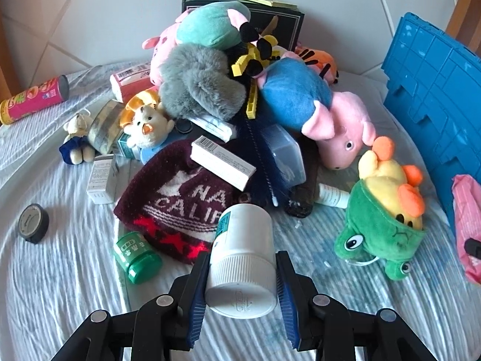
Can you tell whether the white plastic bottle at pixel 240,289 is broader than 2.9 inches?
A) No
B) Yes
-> A
